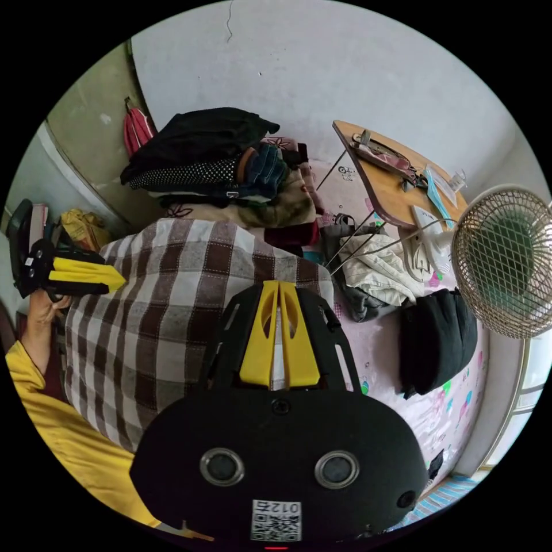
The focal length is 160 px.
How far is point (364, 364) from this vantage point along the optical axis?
23.92 inches

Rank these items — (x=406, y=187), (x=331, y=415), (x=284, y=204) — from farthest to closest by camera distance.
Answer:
(x=284, y=204), (x=406, y=187), (x=331, y=415)

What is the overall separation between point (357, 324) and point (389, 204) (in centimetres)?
53.0

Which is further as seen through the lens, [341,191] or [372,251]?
[341,191]

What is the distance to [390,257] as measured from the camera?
58.4 centimetres

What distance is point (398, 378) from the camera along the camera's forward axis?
0.59 metres

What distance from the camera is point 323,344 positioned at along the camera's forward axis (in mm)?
72

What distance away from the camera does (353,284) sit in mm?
598

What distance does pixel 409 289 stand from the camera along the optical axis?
58.8 cm

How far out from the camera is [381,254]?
1.925 feet

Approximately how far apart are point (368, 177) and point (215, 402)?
488mm

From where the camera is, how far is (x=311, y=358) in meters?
0.07

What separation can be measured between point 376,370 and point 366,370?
6.1 cm

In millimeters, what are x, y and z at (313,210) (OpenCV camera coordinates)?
(121, -233, 496)

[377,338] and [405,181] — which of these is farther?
[377,338]

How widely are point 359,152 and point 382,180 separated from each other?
0.11 meters

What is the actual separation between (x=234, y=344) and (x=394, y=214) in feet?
1.36

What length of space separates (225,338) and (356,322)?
72.2 centimetres

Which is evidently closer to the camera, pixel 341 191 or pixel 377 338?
pixel 377 338

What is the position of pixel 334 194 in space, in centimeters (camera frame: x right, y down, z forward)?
(37.6, -56.2, 91.9)

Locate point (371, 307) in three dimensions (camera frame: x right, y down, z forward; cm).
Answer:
(40.8, 11.4, 61.4)

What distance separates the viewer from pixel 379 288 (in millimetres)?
600

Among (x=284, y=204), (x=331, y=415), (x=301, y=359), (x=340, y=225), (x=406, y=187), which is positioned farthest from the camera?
(x=340, y=225)
